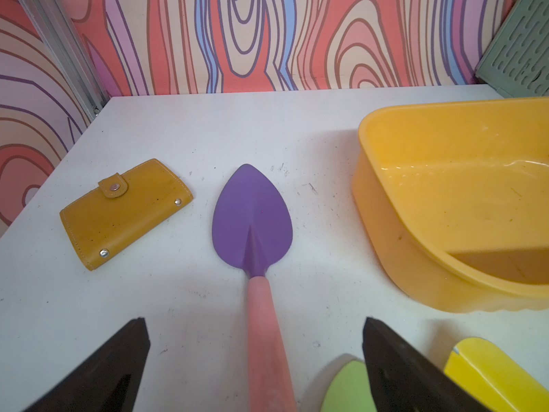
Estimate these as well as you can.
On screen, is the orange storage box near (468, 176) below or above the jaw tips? Above
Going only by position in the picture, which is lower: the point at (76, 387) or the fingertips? The point at (76, 387)
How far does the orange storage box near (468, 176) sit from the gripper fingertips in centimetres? Approximately 27.6 cm
